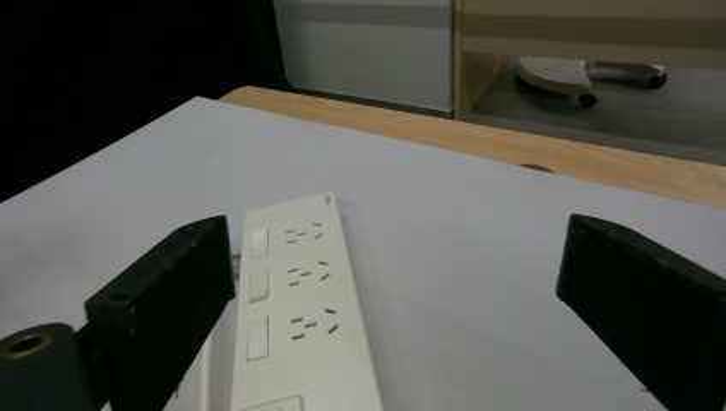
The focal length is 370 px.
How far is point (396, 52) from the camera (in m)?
1.497
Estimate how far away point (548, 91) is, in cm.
169.6
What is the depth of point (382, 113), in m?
0.540
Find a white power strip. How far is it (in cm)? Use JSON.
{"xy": [303, 363], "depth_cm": 22.4}
